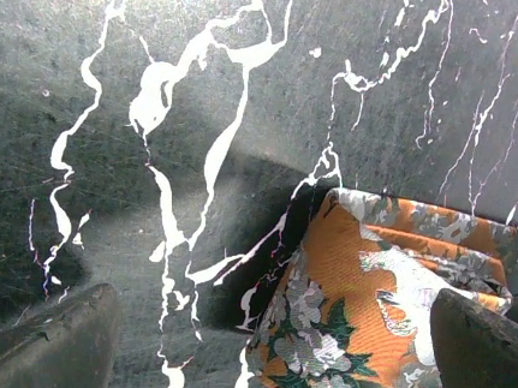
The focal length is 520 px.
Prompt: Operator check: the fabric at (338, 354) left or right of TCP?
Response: To line up with the fabric at (338, 354), the gripper must shift right.

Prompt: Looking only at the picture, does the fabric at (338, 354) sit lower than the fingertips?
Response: Yes.

